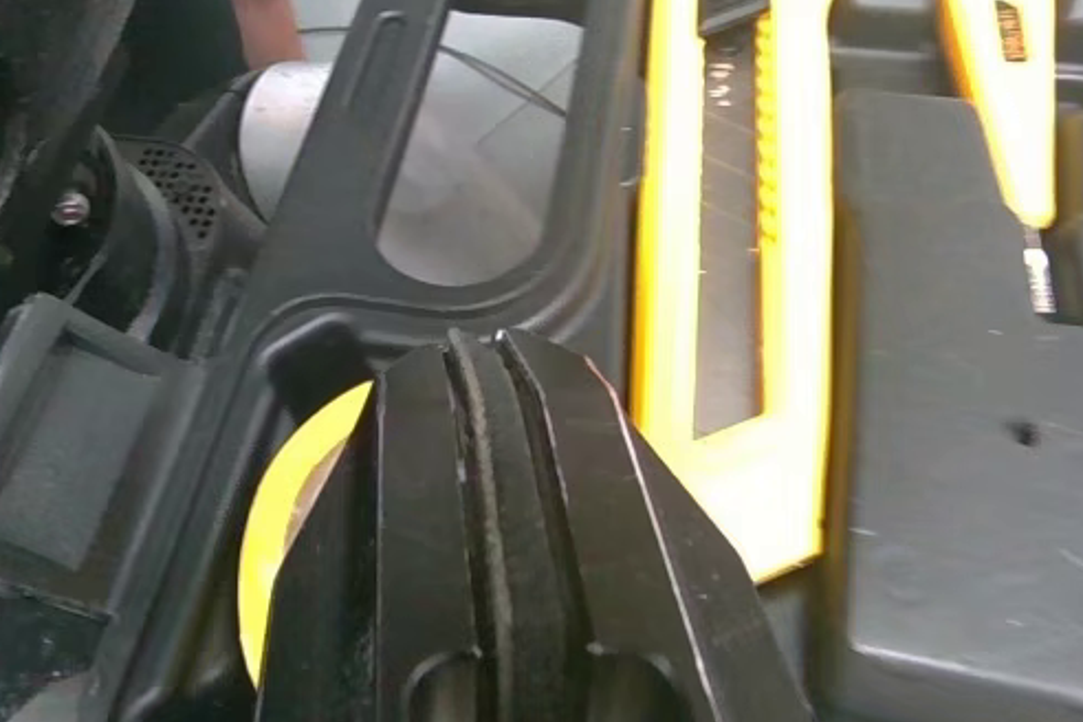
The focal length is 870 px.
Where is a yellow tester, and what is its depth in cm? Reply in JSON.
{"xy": [756, 472], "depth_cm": 10.9}
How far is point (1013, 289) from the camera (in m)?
0.113
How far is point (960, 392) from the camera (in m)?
0.106
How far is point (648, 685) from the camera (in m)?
0.056
